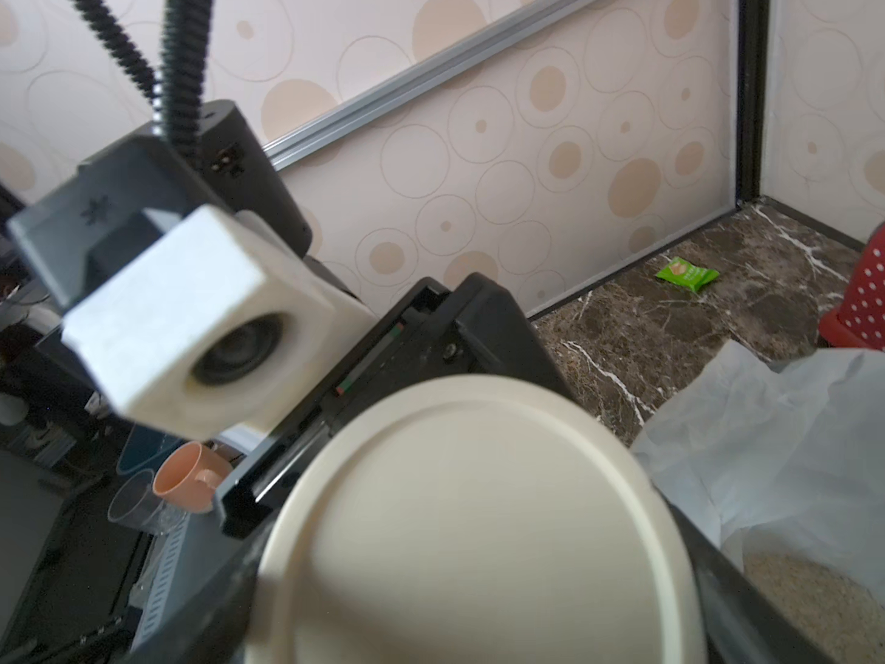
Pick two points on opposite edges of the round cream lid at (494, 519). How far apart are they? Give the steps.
Physical size ≈ 7.3 cm
Endpoints: (277, 519), (671, 519)
Size in the image = 671 − 277 = 394 px
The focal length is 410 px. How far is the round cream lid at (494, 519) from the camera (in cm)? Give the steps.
Depth = focal length × physical size ÷ size in the image = 410 × 7.3 ÷ 394 = 7.6 cm
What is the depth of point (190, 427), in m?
0.075
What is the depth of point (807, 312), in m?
0.566
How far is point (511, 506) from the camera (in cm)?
7.8
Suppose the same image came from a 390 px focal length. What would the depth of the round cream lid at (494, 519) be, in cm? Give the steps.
Depth = focal length × physical size ÷ size in the image = 390 × 7.3 ÷ 394 = 7.2 cm
